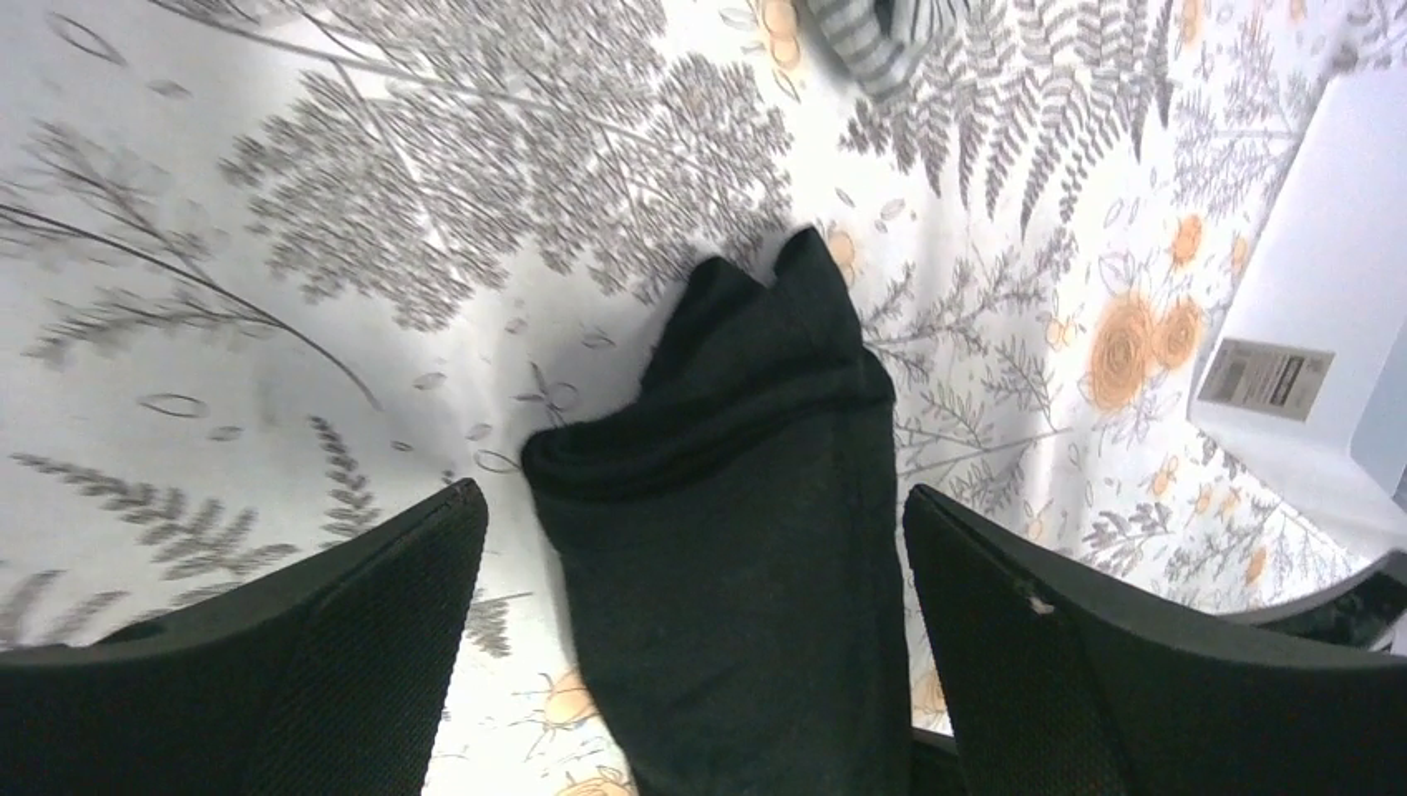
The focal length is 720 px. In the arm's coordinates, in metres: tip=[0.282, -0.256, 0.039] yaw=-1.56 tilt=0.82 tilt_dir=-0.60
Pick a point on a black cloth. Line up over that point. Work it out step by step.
Black cloth: pixel (715, 493)
Spot straight below the gripper: (660, 473)
Gap right in the picture: about 0.015 m
Gap up in the picture: about -0.007 m
Picture right, in the arm's axes = (cos(yaw), sin(yaw)) = (cos(-1.56), sin(-1.56)) = (0.011, -1.000)
Picture up, in the arm's axes = (-sin(yaw), cos(yaw)) = (1.000, 0.011)
Move = gap right * picture right + gap up * picture up = 0.015 * (0.011, -1.000) + (-0.007) * (1.000, 0.011) = (-0.007, -0.015) m
Goal = tip + move = (0.282, -0.256) + (-0.007, -0.015) = (0.275, -0.271) m
Length of the move = sqrt((-0.007)^2 + (-0.015)^2) = 0.017 m
Lined up already (within 0.02 m)? 0.017 < 0.02, so yes
